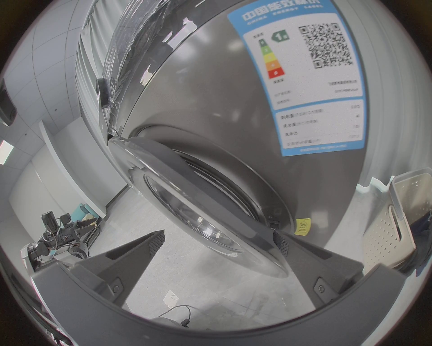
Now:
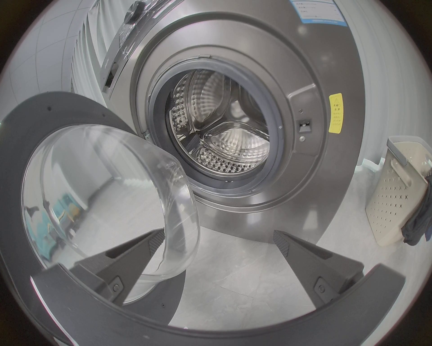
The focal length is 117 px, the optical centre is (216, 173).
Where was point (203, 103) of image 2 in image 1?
hidden
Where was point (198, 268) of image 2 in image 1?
[205, 280]
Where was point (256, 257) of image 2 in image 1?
[253, 275]
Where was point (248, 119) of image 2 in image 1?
hidden
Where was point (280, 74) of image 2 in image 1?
[252, 194]
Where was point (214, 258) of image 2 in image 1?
[219, 273]
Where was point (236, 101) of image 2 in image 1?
hidden
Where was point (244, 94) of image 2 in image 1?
hidden
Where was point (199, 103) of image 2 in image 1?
hidden
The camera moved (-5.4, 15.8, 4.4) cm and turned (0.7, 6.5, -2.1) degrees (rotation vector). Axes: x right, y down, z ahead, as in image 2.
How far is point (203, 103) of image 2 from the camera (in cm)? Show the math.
In image 1: hidden, so can't triangulate
Estimated depth ≈ 48.2 cm
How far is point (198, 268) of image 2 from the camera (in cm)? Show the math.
In image 1: (205, 280)
Lens distortion: too large to triangulate
Estimated depth ≈ 42.9 cm
